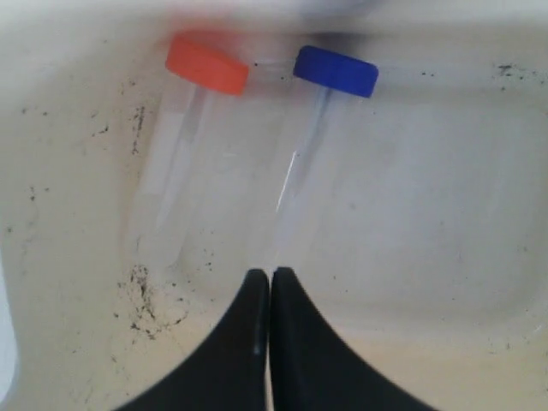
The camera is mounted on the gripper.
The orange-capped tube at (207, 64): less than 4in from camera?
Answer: no
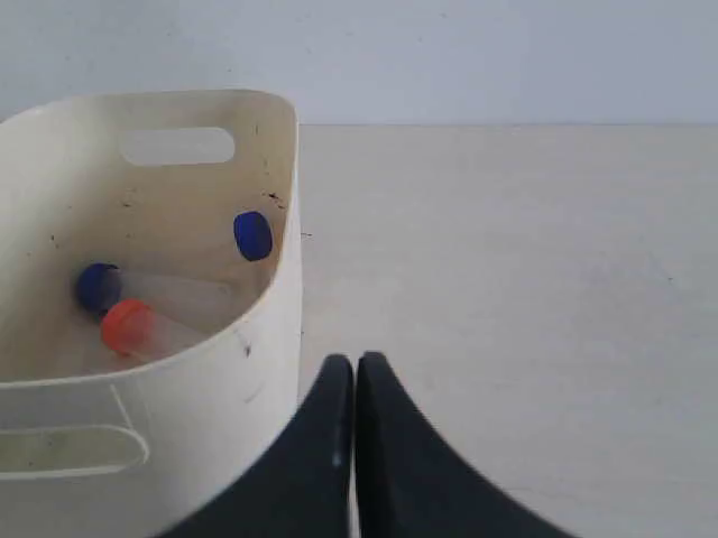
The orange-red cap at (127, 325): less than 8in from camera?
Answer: no
